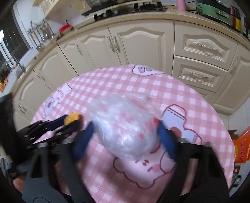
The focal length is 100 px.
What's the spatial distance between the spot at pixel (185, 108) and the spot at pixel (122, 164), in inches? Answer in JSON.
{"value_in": 5.1}
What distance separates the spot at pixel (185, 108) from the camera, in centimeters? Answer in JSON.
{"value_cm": 13.5}
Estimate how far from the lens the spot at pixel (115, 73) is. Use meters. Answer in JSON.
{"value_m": 0.224}
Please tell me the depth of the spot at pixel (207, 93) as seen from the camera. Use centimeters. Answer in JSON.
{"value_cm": 55.5}
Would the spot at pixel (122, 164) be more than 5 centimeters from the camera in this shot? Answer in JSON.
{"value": true}
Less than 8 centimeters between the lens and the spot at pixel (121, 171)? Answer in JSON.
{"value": false}
